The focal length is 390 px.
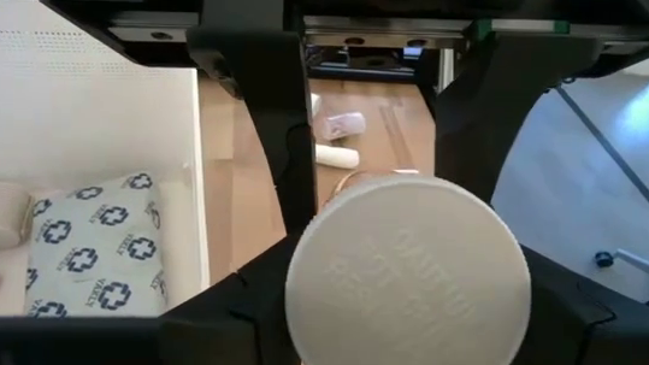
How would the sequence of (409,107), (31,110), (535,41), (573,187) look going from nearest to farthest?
(535,41) → (31,110) → (409,107) → (573,187)

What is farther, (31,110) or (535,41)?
(31,110)

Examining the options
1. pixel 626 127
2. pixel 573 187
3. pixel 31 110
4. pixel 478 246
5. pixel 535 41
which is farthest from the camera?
pixel 626 127

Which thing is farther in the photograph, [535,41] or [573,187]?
[573,187]

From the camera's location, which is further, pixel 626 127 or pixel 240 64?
pixel 626 127

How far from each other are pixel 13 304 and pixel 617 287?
1817 mm

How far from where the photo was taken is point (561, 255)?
1514 mm

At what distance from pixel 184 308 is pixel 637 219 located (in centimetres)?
221.9

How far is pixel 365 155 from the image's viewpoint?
57.8cm

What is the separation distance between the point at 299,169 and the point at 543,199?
1.87 m

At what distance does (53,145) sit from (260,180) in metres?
0.23

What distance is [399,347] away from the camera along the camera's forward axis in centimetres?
7.0

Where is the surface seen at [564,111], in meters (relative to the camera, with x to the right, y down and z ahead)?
(1.411, -0.419, 2.203)

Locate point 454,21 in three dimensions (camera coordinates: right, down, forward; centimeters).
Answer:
(4.1, -5.1, 11.9)

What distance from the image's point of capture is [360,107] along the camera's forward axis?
0.65 metres

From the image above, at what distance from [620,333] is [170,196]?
43.1 centimetres

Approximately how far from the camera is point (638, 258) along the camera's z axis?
1.46 meters

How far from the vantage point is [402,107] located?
66.8cm

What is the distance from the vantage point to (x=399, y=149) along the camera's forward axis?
599 millimetres

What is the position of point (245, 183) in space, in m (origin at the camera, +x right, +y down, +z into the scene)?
(-0.102, 0.001, 0.509)

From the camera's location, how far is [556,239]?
156.6cm

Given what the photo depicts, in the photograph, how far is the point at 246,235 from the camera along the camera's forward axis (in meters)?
0.46

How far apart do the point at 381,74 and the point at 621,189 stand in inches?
70.73
